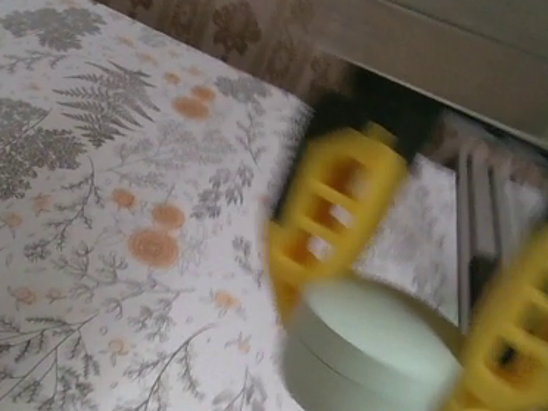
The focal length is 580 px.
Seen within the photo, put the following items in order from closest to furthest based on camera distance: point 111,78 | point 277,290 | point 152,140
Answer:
point 277,290 < point 152,140 < point 111,78

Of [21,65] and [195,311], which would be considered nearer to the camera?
[195,311]

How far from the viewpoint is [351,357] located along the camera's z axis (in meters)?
0.131

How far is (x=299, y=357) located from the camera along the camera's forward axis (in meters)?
0.140

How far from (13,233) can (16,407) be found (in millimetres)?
134

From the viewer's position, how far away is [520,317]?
0.141 metres

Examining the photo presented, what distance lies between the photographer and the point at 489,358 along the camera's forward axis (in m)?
0.146

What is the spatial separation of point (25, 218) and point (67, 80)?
7.99 inches

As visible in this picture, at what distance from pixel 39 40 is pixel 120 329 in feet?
1.215

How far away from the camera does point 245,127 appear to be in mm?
616

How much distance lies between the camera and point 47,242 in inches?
15.40

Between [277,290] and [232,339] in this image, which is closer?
[277,290]

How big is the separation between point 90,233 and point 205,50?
43.2 cm

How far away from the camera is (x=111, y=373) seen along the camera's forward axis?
337 mm

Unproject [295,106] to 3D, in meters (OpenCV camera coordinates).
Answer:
(0.024, -0.117, 0.697)

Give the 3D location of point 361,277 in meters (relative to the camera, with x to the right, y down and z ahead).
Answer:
(0.024, 0.020, 0.162)

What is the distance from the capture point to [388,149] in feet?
0.464
